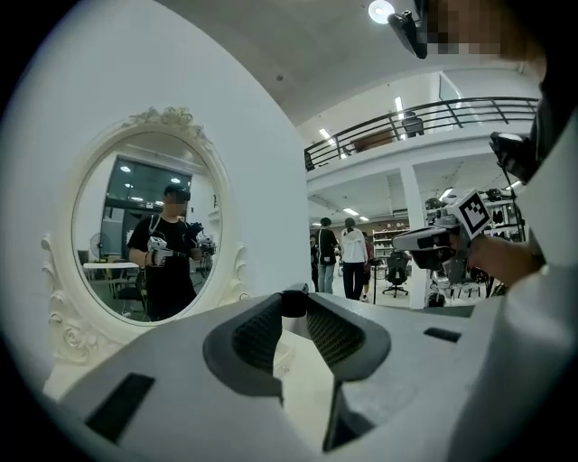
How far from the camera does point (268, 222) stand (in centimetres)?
63.5

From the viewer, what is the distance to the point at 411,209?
1807 millimetres

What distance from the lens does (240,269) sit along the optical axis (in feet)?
1.496

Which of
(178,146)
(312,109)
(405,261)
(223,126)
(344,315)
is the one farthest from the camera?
(312,109)

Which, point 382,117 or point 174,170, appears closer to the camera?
point 174,170

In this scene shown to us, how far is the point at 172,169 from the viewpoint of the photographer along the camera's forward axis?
0.324 m

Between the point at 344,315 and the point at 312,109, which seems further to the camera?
the point at 312,109

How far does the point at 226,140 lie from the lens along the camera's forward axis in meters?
0.464

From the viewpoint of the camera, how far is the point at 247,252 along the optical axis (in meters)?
0.527

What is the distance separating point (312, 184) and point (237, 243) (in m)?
2.988

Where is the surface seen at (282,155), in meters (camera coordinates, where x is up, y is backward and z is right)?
(0.436, -0.760, -0.059)

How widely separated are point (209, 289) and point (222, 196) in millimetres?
306

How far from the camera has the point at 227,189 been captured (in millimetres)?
434

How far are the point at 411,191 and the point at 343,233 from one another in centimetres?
139.0

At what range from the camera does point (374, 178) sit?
245.3 cm

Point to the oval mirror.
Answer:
[149, 239]

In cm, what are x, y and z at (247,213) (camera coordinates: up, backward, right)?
(6.1, -54.4, -18.2)

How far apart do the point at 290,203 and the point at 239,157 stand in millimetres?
371
